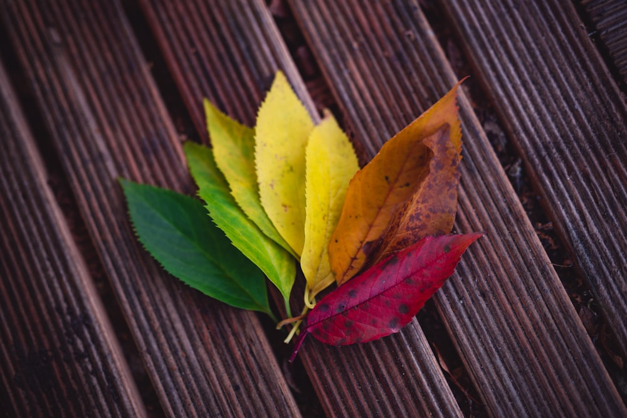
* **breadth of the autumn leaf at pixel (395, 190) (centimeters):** 5.6
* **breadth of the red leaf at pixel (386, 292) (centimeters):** 3.4
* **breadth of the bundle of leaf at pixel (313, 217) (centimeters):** 19.4
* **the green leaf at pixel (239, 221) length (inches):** 4.3
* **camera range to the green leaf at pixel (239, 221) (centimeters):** 26.4
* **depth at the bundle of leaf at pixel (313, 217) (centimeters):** 25.4
